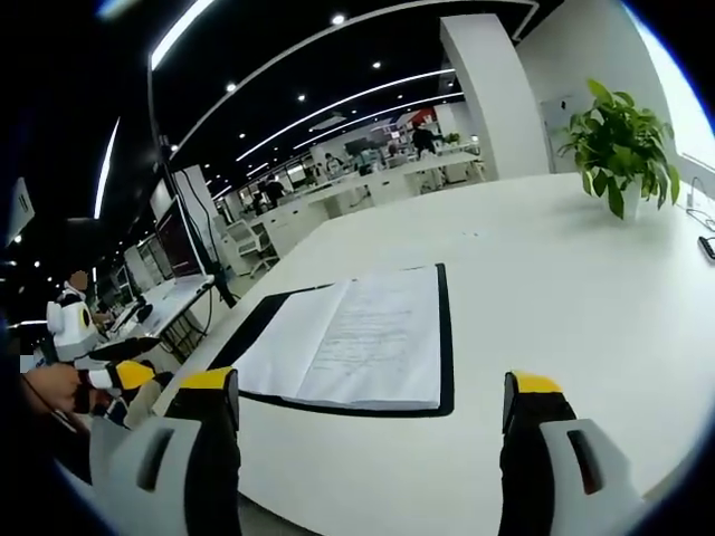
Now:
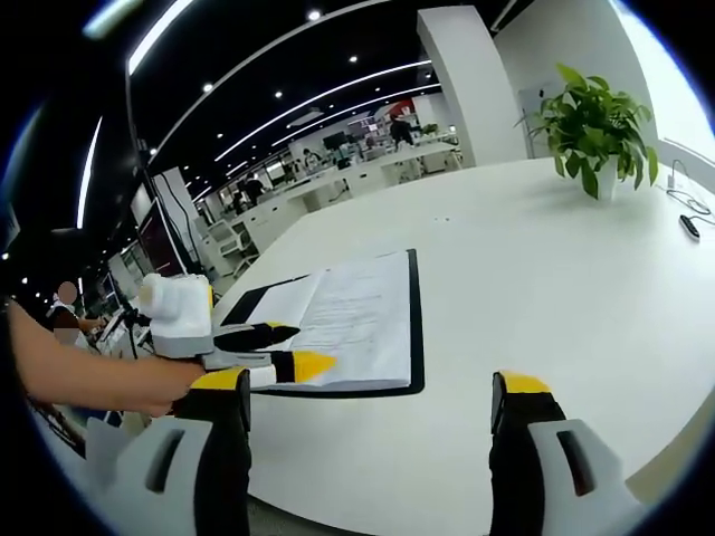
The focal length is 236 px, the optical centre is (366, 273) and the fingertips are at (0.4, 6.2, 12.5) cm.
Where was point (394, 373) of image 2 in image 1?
[425, 394]
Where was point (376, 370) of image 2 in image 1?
[406, 391]
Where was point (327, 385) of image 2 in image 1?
[353, 403]
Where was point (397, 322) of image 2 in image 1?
[427, 340]
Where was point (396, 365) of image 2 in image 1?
[426, 386]
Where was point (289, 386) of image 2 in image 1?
[312, 401]
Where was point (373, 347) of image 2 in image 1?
[403, 367]
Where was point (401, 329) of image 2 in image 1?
[432, 349]
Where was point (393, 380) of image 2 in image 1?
[424, 401]
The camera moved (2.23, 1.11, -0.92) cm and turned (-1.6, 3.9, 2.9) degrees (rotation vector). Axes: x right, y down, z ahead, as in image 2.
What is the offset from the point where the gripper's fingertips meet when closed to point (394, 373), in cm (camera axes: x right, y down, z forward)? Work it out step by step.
Same point in image 1: (425, 394)
Lens distortion: too large to triangulate
Estimated depth ~ 24.0 cm
Right of the camera ~ 3.1 cm
Down from the camera ~ 11.0 cm
From the fingertips = (right, down, depth) - fingertips = (3.1, 11.0, 24.0) - (0.4, 6.2, 12.5) = (2.7, 4.8, 11.5) cm
Between the fingers? no
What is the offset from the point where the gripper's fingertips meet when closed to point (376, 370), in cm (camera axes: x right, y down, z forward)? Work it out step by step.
Same point in image 1: (406, 391)
Lens distortion: too large to triangulate
Estimated depth ~ 25.0 cm
Right of the camera ~ 1.1 cm
Down from the camera ~ 11.0 cm
From the fingertips = (right, down, depth) - fingertips = (1.1, 11.0, 25.0) - (0.4, 6.2, 12.5) = (0.7, 4.8, 12.5) cm
Between the fingers? no
